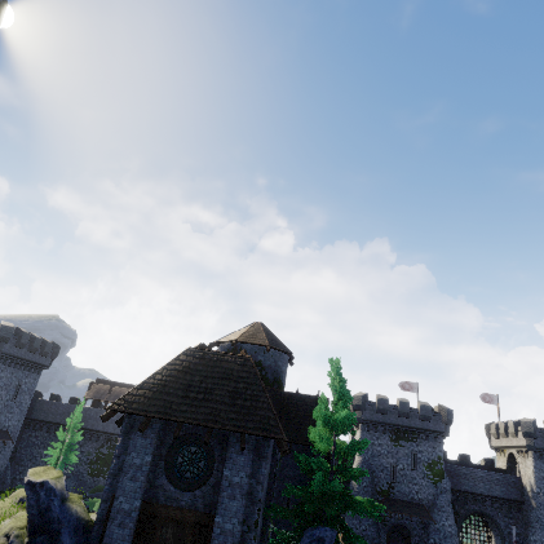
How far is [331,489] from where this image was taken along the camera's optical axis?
56.0 feet

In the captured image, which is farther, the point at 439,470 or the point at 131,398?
the point at 439,470

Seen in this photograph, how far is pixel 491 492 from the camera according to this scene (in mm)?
51016

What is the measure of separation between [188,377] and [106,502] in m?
5.23

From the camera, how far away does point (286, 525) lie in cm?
2595

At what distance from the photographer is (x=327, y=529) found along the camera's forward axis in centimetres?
1589

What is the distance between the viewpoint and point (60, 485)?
16531mm

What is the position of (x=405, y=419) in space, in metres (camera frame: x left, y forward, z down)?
(-16.09, 51.35, 17.63)

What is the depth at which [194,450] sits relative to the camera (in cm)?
1688

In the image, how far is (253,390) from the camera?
58.5 ft

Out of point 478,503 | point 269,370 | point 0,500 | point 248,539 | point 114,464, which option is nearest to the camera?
point 248,539

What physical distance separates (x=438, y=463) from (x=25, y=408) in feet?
165

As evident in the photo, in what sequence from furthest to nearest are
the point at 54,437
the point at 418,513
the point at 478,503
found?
the point at 54,437, the point at 478,503, the point at 418,513

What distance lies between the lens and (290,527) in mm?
25900

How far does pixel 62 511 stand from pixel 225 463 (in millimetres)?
6223

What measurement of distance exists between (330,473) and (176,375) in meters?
8.04

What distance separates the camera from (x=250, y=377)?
1836cm

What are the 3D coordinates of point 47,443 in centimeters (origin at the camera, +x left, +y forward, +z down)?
(2946, 5550, 2223)

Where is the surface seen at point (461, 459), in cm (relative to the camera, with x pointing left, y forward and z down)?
(-2505, 5630, 2449)

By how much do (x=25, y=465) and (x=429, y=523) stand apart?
49717 mm

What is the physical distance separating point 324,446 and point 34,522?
1165cm

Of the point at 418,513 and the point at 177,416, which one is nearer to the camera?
the point at 177,416

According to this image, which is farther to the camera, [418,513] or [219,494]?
[418,513]
